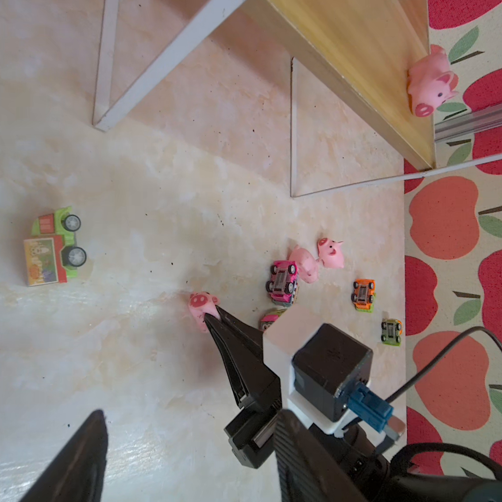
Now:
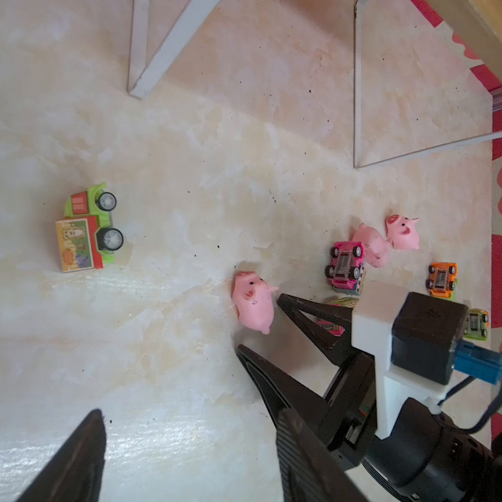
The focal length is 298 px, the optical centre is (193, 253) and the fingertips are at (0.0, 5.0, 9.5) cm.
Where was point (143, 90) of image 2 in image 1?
[107, 124]
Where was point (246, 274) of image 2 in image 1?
[196, 288]
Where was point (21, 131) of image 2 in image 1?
out of view
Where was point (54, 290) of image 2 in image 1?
[18, 302]
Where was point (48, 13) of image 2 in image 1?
[20, 52]
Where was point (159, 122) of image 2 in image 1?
[120, 153]
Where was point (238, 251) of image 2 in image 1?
[190, 267]
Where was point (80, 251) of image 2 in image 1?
[46, 266]
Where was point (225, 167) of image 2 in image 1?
[179, 193]
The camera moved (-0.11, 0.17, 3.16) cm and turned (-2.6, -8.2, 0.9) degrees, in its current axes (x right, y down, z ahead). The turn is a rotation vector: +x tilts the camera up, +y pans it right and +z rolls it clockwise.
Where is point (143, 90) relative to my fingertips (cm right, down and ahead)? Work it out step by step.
In image 1: (107, 124)
Lens distortion: small
With the camera's turn undone = (107, 124) rotated by (2.6, 8.2, -0.9) degrees = (148, 113)
Shift in y = 113 - 90 = 23 px
Pixels from centre = 113 - 253 = -140 px
Depth = (focal length * move down - pixels from centre * move ahead) / shift = (298 * 0.17 - (-140) * 3.16) / 23 = (50.66 - (-442.4)) / 23 = 493.06 / 23 = 21.4 cm
Right of the camera ≈ -3.6 cm
Down from the camera ≈ -11.0 cm
From the fingertips = (right, down, depth) - fingertips = (-3.6, -11.0, 21.4) - (0.0, 5.0, 9.5) = (-3.6, -16.0, 11.9) cm
Between the fingers? no
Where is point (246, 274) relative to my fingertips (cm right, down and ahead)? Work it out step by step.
In image 1: (196, 288)
Lens distortion: small
With the camera's turn undone = (196, 288) rotated by (2.6, 8.2, -0.9) degrees = (239, 274)
Shift in x = 239 - 246 = -7 px, too small to triangulate
Depth ≈ 26.2 cm
Right of the camera ≈ 4.7 cm
Down from the camera ≈ 1.7 cm
From the fingertips = (right, down, depth) - fingertips = (4.7, 1.7, 26.2) - (0.0, 5.0, 9.5) = (4.7, -3.3, 16.7) cm
Between the fingers? no
